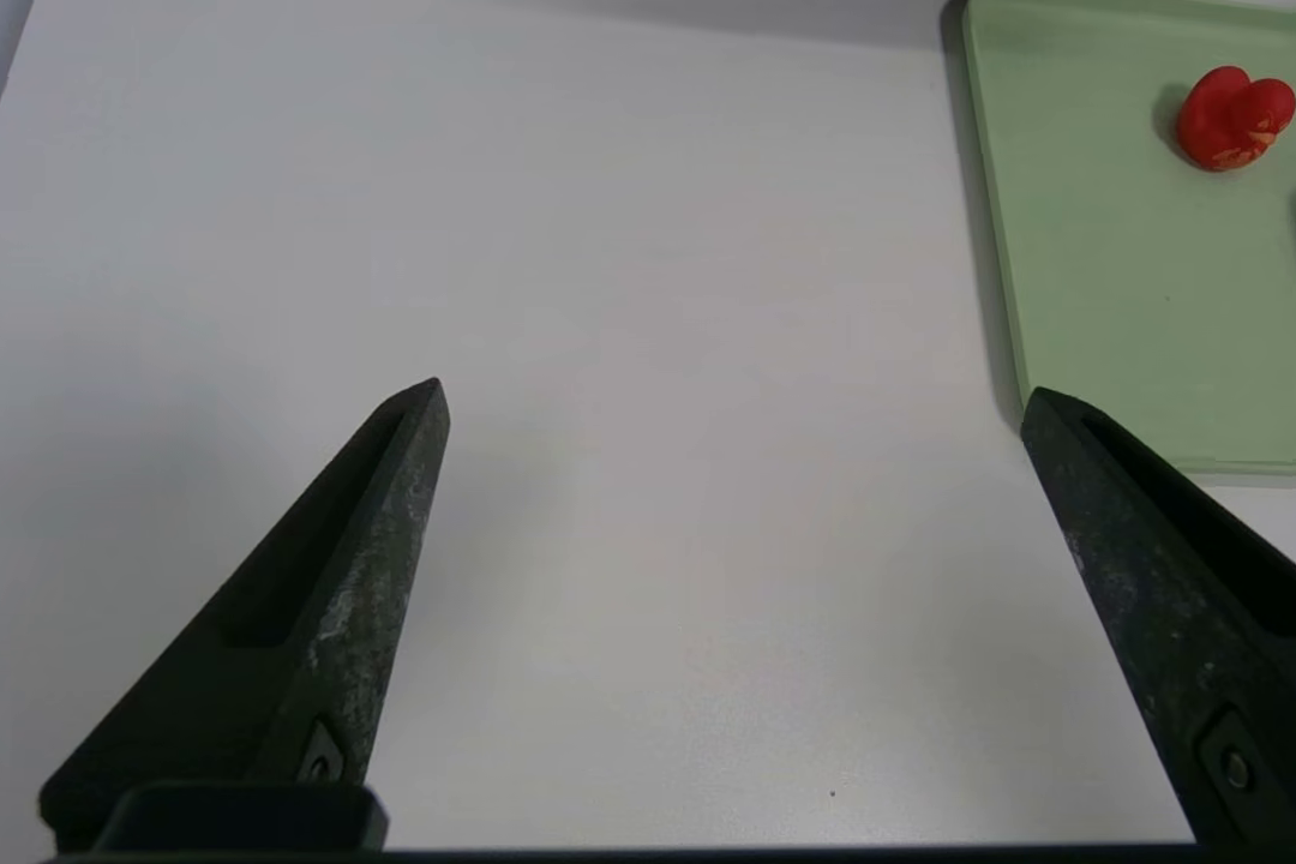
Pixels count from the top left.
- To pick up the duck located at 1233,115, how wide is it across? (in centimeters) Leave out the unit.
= 4.7
